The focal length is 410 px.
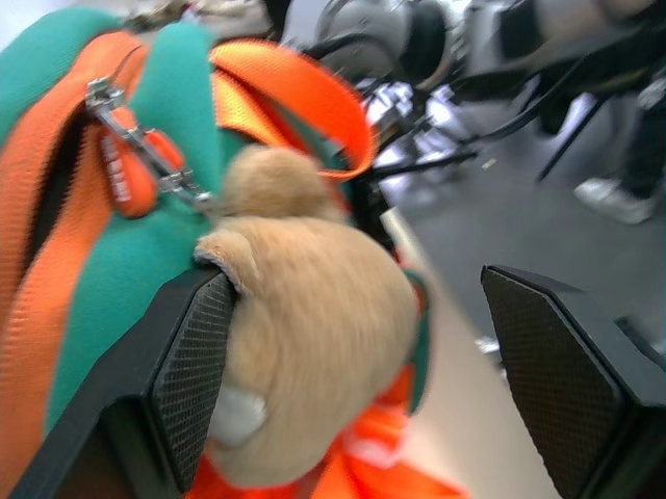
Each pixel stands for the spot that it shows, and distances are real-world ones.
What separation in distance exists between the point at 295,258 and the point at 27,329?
5.6 cm

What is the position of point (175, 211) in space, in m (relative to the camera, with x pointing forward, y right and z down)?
(0.098, -0.038, -0.010)

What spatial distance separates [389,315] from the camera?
0.370 ft

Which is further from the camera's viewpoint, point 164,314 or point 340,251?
point 340,251

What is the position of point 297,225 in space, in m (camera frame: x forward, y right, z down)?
(0.106, -0.009, -0.007)

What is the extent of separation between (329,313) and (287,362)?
0.050 feet

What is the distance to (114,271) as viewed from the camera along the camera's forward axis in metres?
0.09

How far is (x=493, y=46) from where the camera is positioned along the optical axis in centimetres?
29.4

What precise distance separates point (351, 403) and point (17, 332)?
77 mm

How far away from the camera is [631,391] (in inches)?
2.22

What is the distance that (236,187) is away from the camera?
0.383ft

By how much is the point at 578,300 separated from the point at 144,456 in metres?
0.08

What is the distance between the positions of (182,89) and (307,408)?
9.0 centimetres

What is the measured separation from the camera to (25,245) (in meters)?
0.09

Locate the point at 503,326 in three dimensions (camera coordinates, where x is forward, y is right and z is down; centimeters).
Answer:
(9.2, 3.8, 1.7)

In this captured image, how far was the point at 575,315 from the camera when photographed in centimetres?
7.0

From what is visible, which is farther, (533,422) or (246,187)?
(246,187)

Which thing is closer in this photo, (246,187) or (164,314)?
(164,314)

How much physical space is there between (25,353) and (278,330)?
0.162ft

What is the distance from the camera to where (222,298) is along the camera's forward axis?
84 mm

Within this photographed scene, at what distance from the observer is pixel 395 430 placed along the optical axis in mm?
254
